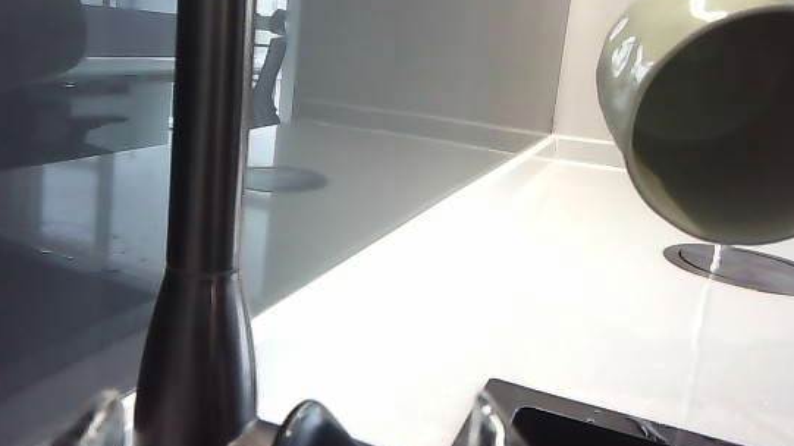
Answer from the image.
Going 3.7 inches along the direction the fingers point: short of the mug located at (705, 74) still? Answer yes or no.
yes

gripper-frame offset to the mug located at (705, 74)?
16.3 centimeters to the right, 3.6 centimeters down, 21.9 centimeters forward

